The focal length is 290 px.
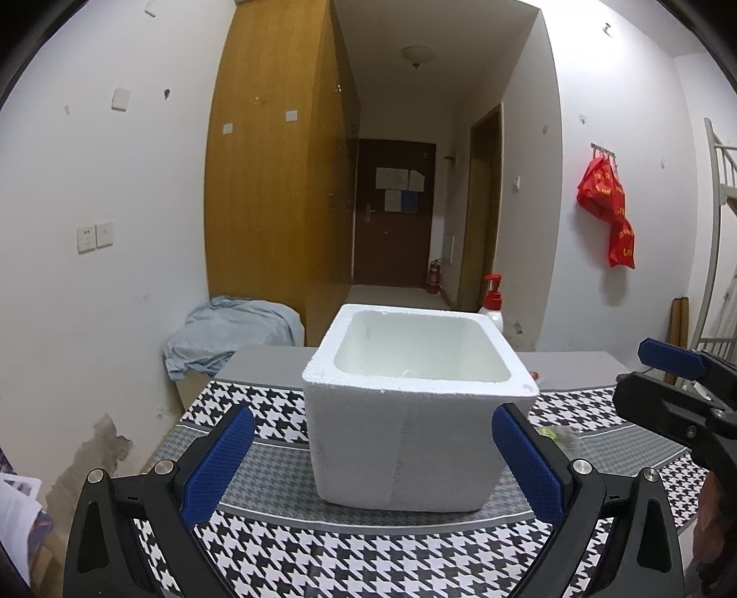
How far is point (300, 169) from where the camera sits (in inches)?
50.19

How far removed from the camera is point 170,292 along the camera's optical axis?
43.88 inches

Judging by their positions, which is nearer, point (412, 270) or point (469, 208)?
point (469, 208)

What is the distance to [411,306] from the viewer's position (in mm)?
3256

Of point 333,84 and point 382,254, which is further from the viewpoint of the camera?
point 382,254

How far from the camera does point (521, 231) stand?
161.5 cm

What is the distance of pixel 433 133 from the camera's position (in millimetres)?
3390

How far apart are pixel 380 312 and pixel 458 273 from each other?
2.846 meters

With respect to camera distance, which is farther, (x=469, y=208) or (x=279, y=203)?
(x=469, y=208)

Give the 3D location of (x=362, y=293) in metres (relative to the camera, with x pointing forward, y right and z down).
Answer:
(3.633, -0.076, -0.071)

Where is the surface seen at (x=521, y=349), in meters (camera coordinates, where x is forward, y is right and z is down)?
(1.550, 0.930, 0.292)

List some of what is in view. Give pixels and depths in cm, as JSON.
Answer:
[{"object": "red plastic bag", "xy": [609, 214], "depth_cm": 105.8}]

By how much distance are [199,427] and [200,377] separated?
85.0cm

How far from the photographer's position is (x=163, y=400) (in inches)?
40.07

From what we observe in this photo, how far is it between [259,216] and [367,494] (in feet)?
4.561

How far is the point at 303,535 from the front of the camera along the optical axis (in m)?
0.200

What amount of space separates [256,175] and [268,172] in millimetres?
66

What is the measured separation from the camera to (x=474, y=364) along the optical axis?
0.302 metres
